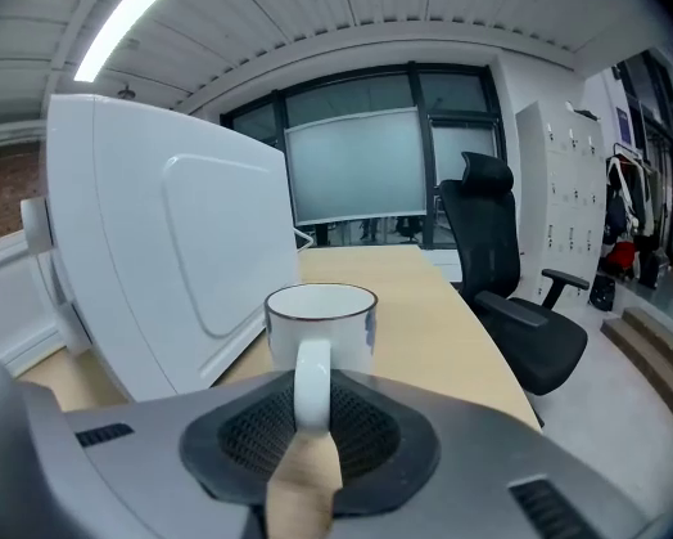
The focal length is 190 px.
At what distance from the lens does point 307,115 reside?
7.155 feet

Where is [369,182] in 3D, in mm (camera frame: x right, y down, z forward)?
(420, -1088, 2333)

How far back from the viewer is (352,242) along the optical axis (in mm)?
2629

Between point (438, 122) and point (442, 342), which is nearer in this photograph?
point (442, 342)

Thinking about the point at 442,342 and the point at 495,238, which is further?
the point at 495,238

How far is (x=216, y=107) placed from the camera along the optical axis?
6.580ft

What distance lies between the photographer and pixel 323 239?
2.709 m

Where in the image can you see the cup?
(321, 323)

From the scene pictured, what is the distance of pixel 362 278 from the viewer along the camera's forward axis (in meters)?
0.511

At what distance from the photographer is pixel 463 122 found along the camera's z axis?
6.137ft

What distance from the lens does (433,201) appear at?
2223mm

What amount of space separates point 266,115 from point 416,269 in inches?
118.57

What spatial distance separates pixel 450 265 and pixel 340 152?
6.376ft

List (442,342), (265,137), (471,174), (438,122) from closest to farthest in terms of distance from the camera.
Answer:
(442,342)
(471,174)
(438,122)
(265,137)

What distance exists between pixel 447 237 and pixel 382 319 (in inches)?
99.20

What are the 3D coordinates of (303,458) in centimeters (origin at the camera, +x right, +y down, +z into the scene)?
(-2.3, 15.8, 12.2)

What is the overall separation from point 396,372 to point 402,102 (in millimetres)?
2873

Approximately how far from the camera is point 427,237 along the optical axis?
2.381 meters

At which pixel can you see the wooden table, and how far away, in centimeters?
[436, 336], 26.5 centimeters
